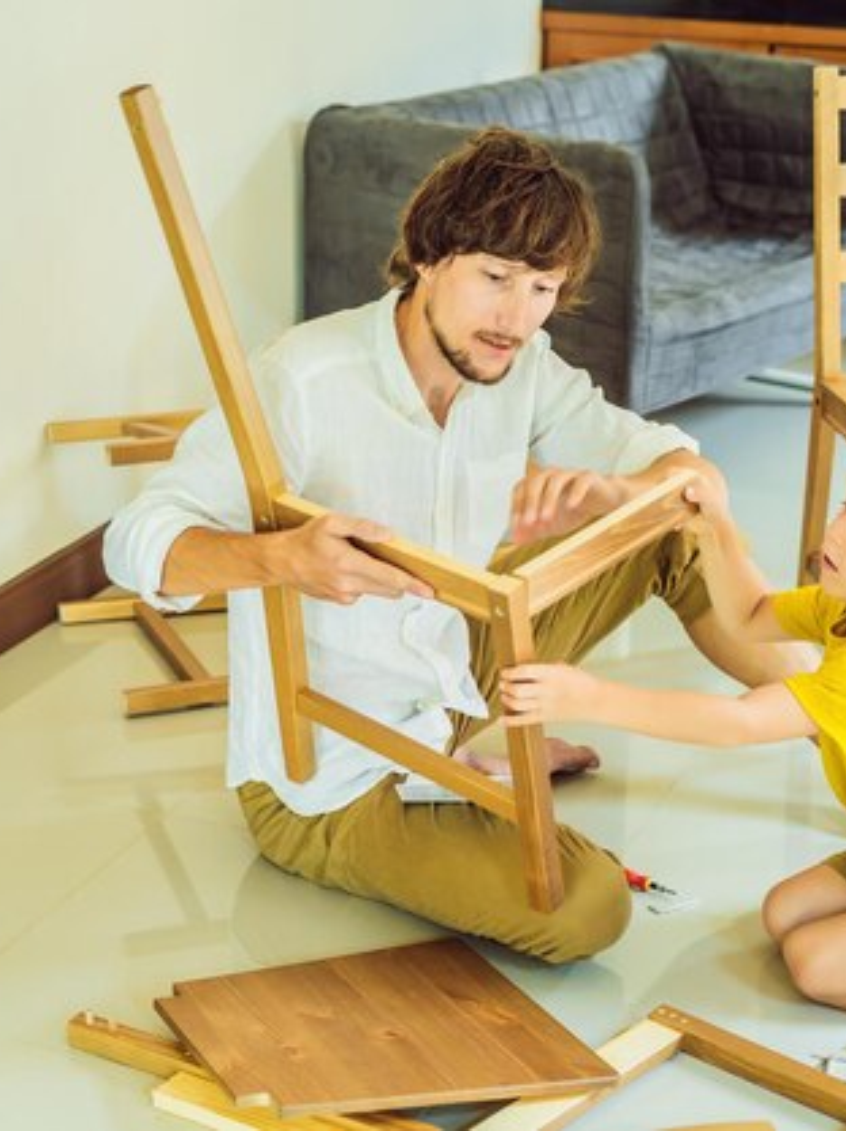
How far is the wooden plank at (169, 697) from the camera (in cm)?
329.3
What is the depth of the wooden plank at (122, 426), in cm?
354.5
